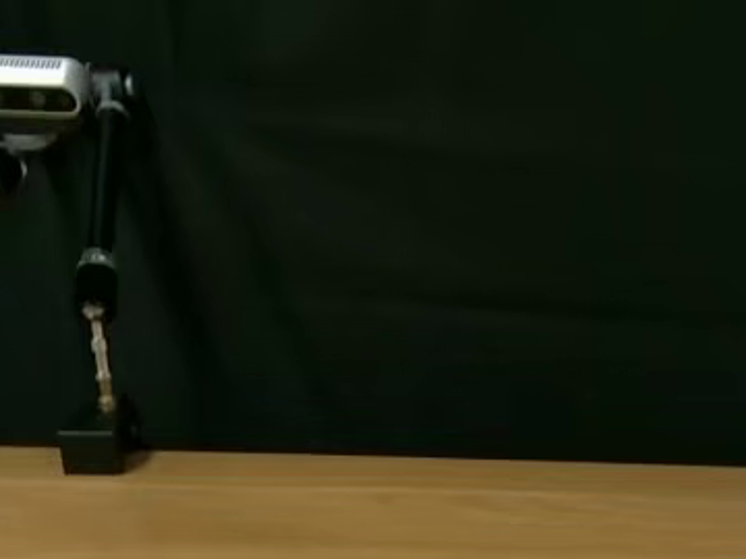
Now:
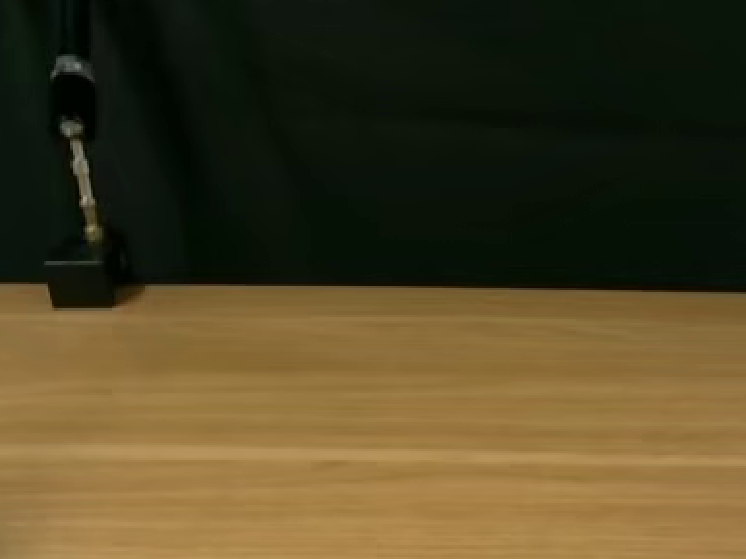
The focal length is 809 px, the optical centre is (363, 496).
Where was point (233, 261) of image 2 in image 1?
[237, 427]
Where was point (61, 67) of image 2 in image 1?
[87, 258]
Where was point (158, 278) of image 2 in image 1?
[166, 444]
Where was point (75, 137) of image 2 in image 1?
[96, 319]
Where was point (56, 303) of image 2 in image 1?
[68, 469]
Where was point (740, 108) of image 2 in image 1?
[710, 300]
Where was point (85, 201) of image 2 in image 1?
[102, 375]
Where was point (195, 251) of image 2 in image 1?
[202, 417]
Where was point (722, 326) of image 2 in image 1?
[702, 501]
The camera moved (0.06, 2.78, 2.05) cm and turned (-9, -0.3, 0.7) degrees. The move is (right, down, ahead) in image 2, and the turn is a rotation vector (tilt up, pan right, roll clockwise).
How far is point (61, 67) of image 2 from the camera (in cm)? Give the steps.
In image 1: (87, 258)
Lens distortion: too large to triangulate
Depth by eye: about 55.1 cm
